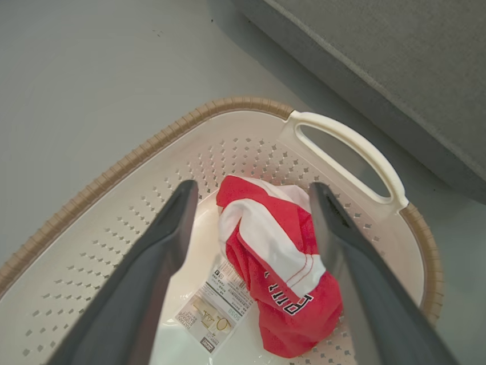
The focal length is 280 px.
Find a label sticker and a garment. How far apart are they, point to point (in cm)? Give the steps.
Label sticker: at (215, 309), depth ≈ 30.5 cm
Garment: at (278, 258), depth ≈ 22.9 cm
Difference across the image ≈ 10.1 cm
Depth difference = 30.5 − 22.9 = 7.6 cm
Total distance = √(difference across the image² + depth difference²) = √(10.1² + 7.6²) = 12.6 cm
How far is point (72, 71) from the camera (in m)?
0.41
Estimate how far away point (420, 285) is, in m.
0.21
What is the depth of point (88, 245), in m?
0.21
